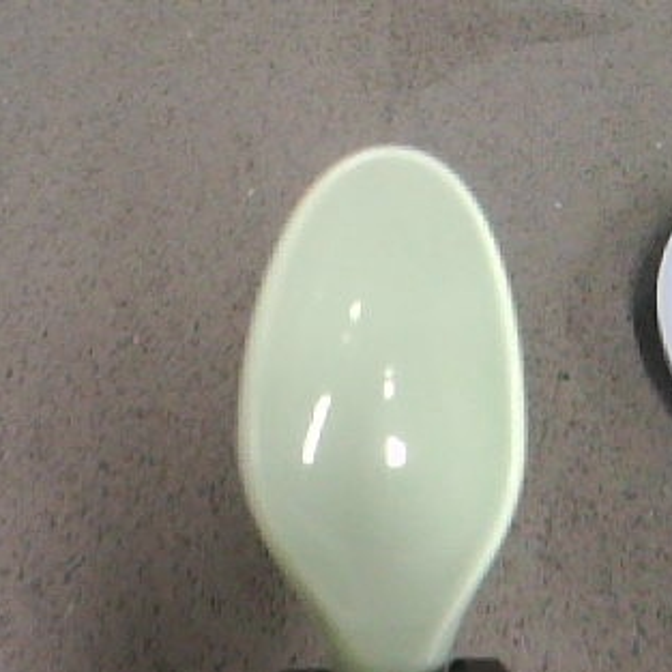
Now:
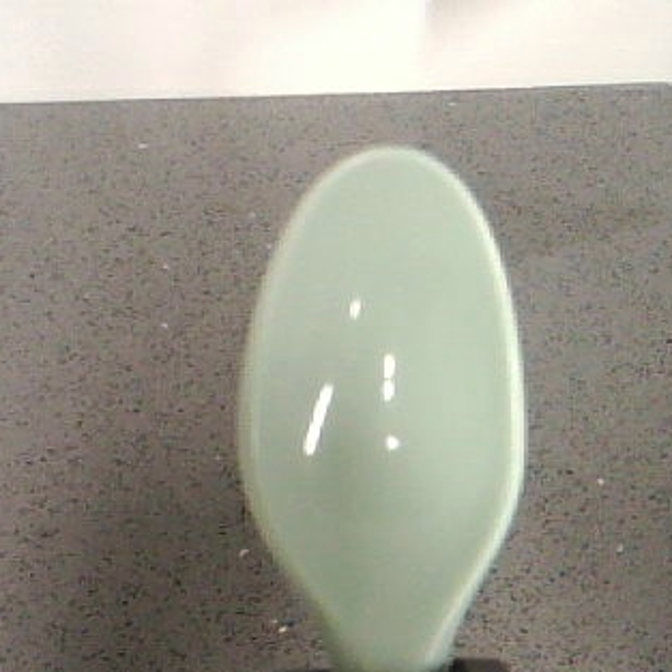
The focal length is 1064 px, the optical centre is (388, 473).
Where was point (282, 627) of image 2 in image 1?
hidden
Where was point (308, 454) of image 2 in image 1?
moved
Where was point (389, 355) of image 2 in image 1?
moved
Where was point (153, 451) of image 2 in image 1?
[178, 121]
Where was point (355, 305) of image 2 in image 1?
moved
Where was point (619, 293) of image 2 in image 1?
[570, 31]
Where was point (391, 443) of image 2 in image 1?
moved
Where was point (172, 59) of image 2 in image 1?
out of view
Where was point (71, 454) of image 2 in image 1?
[112, 119]
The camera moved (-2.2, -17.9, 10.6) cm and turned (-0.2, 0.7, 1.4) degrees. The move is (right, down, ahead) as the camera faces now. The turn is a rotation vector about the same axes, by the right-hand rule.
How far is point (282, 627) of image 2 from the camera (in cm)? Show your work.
Match in image 1: hidden, so can't triangulate
Depth ≈ 42.8 cm
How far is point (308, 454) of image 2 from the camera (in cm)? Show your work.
Match in image 1: it moved, so can't triangulate
Depth ≈ 11.8 cm
